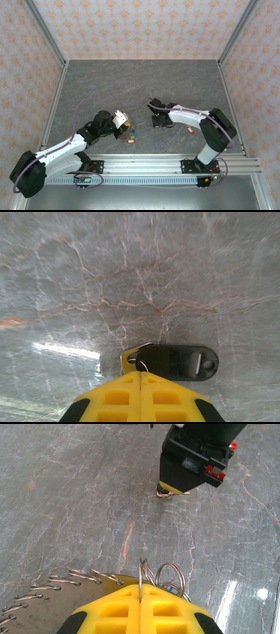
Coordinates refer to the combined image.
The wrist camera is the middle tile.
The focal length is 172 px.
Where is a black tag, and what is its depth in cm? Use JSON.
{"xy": [177, 362], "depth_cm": 9.8}
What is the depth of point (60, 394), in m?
0.108
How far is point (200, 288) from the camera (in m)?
0.093
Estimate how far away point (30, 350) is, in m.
0.102
